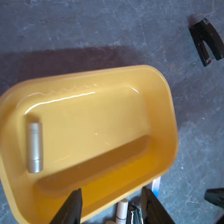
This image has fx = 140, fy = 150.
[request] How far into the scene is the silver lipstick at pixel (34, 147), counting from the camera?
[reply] 7.3 inches
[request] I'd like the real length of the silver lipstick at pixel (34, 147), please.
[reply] 2.6 inches
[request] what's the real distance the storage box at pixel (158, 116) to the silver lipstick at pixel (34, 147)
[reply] 8.3 inches
